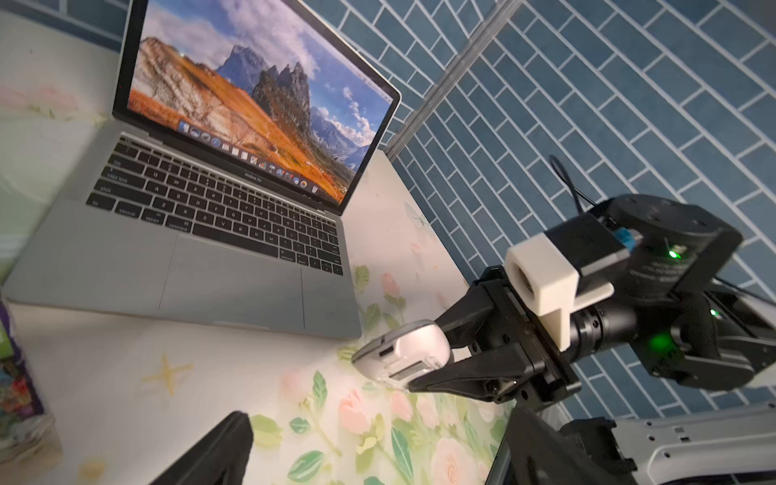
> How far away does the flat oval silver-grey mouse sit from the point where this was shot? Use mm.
174
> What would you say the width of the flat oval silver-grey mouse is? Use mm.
35
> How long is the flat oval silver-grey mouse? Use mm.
62
